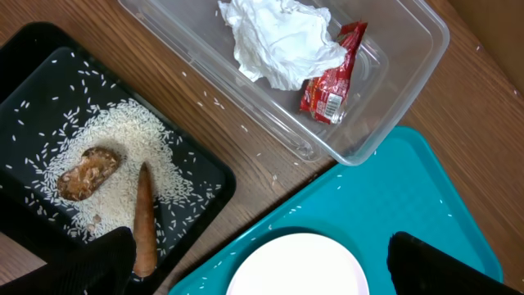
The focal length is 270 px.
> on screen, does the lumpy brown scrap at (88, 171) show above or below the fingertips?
above
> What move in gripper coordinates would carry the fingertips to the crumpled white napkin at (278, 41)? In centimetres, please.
right: 1.8 cm, up: 4.9 cm, forward: 25.2 cm
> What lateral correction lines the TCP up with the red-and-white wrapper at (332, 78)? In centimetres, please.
right: 8.7 cm
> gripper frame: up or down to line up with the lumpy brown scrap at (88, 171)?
down
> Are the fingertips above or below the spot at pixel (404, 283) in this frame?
above
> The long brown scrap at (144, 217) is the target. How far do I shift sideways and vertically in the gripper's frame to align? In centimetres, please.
left: 13.1 cm, down: 12.6 cm
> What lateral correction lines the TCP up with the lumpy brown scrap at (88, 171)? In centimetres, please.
left: 18.4 cm
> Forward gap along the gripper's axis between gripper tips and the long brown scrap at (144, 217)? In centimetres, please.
approx. 15.9 cm
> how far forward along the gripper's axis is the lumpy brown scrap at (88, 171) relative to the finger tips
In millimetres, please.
approx. 169 mm
